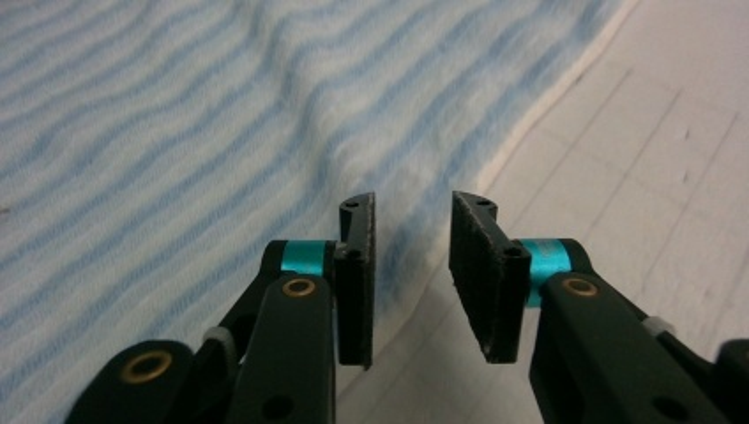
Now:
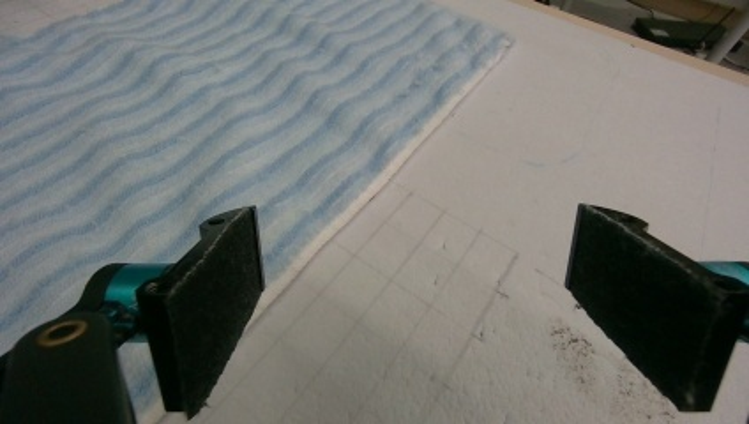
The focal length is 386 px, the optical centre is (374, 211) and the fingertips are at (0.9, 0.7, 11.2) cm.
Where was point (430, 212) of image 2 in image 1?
[660, 93]
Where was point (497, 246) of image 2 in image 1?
out of view
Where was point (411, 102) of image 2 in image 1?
out of view
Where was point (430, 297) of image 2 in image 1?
[683, 196]
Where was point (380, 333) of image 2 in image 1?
[627, 236]
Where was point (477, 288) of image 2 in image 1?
[747, 187]
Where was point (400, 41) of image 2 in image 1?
out of view
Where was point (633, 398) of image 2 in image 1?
out of view
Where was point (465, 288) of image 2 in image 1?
[729, 187]
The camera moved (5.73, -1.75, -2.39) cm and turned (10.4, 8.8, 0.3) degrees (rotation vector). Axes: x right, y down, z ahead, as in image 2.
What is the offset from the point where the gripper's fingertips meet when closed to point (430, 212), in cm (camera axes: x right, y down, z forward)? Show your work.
Same point in image 1: (660, 93)
Lens distortion: small
Without the rotation = (660, 93) rotated by (-10.4, -8.8, -0.3) degrees = (569, 172)
Disparity in x = 569 - 430 = 139 px
Pixels from centre = 569 - 374 = 195 px
Depth = (focal length * move right - pixels from centre * move ahead) / disparity = (386 * 5.73 - 195 * (-2.39)) / 139 = (2211.78 - (-466.05)) / 139 = 2677.83 / 139 = 19.3 cm
Right of the camera = (x - centre x) * depth / focal length = (430 - 374) * 19.3 / 386 = 2.8 cm
Down from the camera = (y - centre y) * depth / focal length = (212 - 211) * 19.3 / 386 = 0.1 cm
Offset = (right, down, depth) - fingertips = (2.8, 0.1, 19.3) - (0.9, 0.7, 11.2) = (1.9, -0.6, 8.1) cm
Would closing now pinch that exact spot? no
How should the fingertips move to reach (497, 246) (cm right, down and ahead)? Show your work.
Same point in image 1: out of view, so can't triangulate
Depth ≈ 18.0 cm
Right of the camera = (x - centre x) * depth / focal length = (497 - 374) * 18.0 / 386 = 5.7 cm
Down from the camera = (y - centre y) * depth / focal length = (246 - 211) * 18.0 / 386 = 1.6 cm
Offset = (right, down, depth) - fingertips = (5.7, 1.6, 18.0) - (0.9, 0.7, 11.2) = (4.8, 0.9, 6.8) cm
Would closing now pinch that exact spot? no
